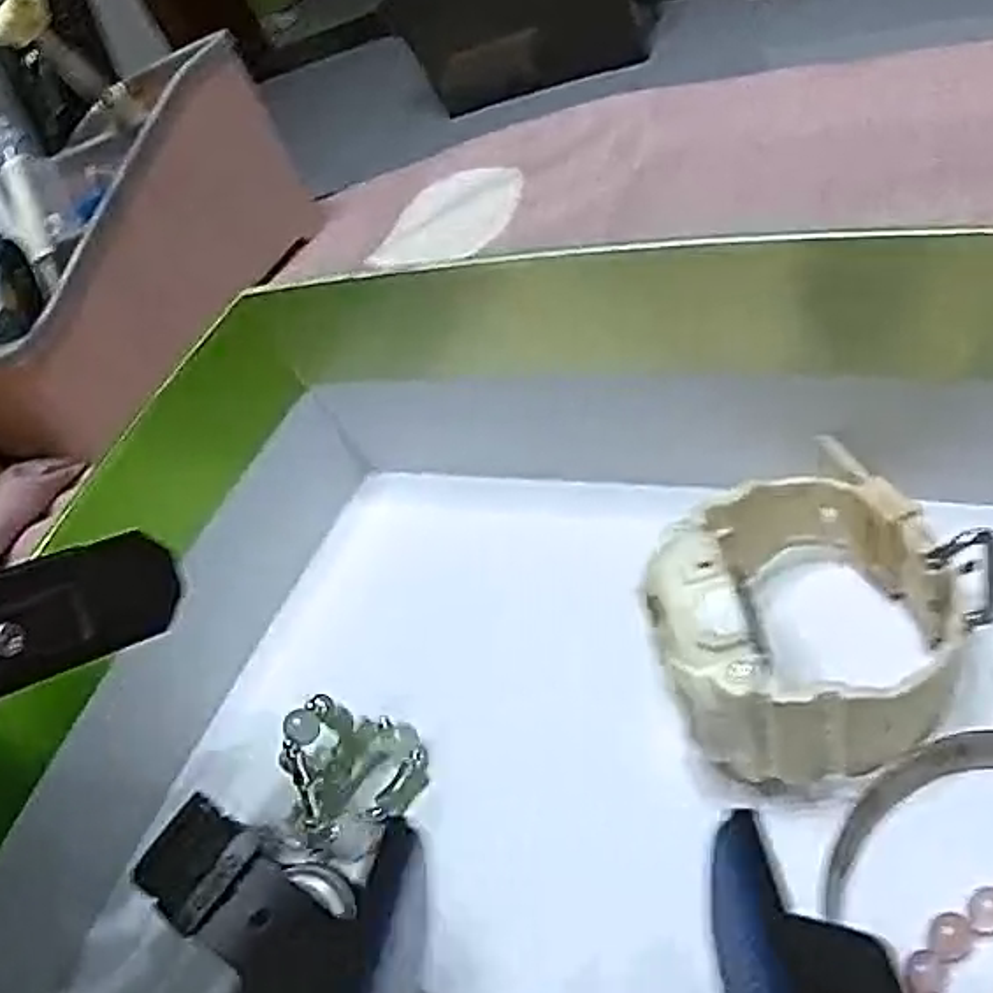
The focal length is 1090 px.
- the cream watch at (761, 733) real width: 6.1 cm
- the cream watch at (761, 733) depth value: 18.6 cm
